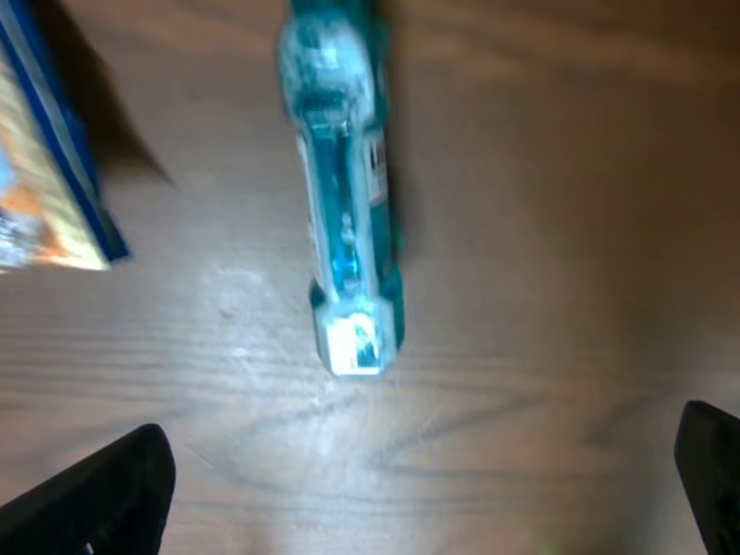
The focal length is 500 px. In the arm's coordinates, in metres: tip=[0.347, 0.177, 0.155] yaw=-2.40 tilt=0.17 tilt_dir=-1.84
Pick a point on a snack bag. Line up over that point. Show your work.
Snack bag: pixel (16, 216)
Going straight down, the gripper lands at: (374, 281)
Error right in the picture ≈ -0.127 m
Error up in the picture ≈ 0.024 m
Picture right, in the arm's axes = (cos(yaw), sin(yaw)) = (cos(-2.40), sin(-2.40)) = (-0.737, -0.675)
Picture up, in the arm's axes = (-sin(yaw), cos(yaw)) = (0.675, -0.737)
Move = error right * picture right + error up * picture up = -0.127 * (-0.737, -0.675) + 0.024 * (0.675, -0.737) = (0.110, 0.068) m
Target = tip + move = (0.347, 0.177) + (0.110, 0.068) = (0.457, 0.245) m
Length of the move = sqrt(0.110^2 + 0.068^2) = 0.129 m
Lined up before the move (within 0.02 m)? 0.129 >= 0.02, so no
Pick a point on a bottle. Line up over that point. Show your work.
Bottle: pixel (330, 43)
Going straight down, the gripper lands at: (374, 281)
Error right in the picture ≈ -0.012 m
Error up in the picture ≈ 0.082 m
Picture right, in the arm's axes = (cos(yaw), sin(yaw)) = (cos(-2.40), sin(-2.40)) = (-0.737, -0.675)
Picture up, in the arm's axes = (-sin(yaw), cos(yaw)) = (0.675, -0.737)
Move = error right * picture right + error up * picture up = -0.012 * (-0.737, -0.675) + 0.082 * (0.675, -0.737) = (0.064, -0.052) m
Target = tip + move = (0.347, 0.177) + (0.064, -0.052) = (0.411, 0.125) m
Length of the move = sqrt(0.064^2 + (-0.052)^2) = 0.082 m
Lined up before the move (within 0.02 m)? 0.082 >= 0.02, so no
